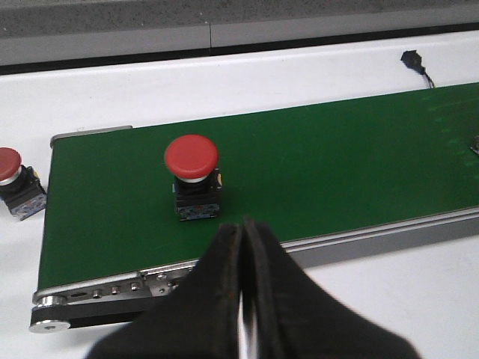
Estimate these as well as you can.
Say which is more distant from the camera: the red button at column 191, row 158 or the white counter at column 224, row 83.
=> the white counter
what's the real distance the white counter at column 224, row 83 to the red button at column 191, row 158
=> around 27.2 centimeters
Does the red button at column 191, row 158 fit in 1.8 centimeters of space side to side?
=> nope
